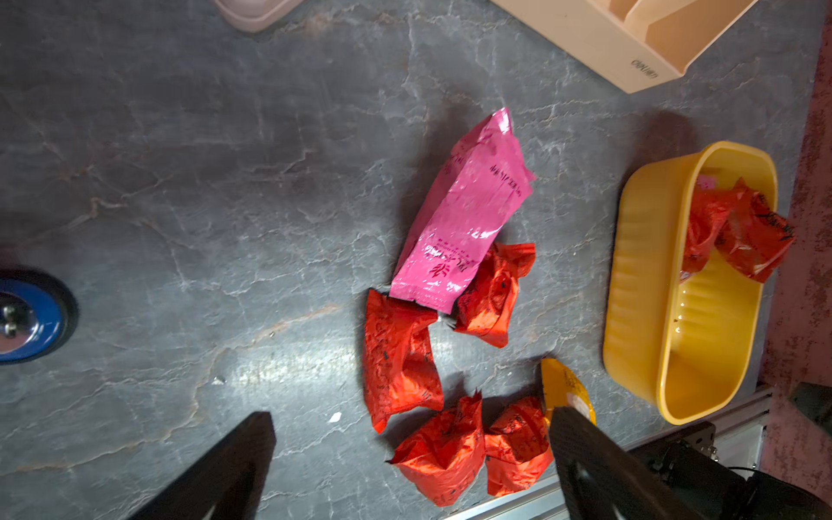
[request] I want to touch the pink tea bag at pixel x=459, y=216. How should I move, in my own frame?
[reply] 3.0 cm to the right, 2.7 cm up, 11.2 cm forward
